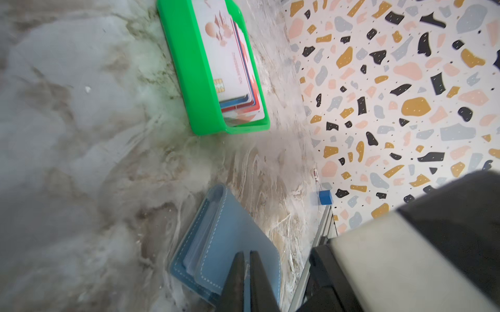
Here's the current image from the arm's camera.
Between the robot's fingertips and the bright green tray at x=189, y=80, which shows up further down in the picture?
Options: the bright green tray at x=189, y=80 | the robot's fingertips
the robot's fingertips
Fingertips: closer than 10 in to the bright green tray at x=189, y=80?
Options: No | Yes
Yes
